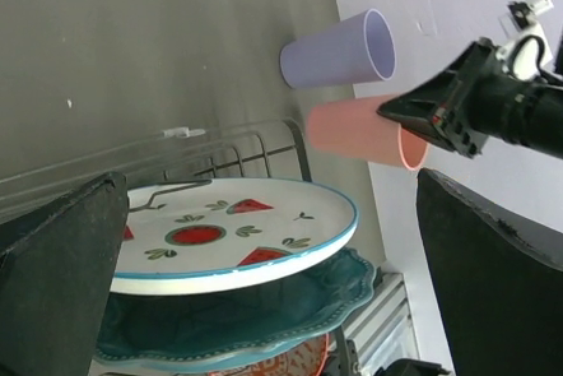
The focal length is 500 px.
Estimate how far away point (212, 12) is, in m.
0.55
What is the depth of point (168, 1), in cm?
49.8
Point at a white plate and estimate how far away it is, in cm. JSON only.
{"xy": [222, 235], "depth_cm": 32.7}
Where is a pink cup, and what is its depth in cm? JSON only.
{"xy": [345, 129], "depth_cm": 57.9}
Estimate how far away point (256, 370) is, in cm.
40.0
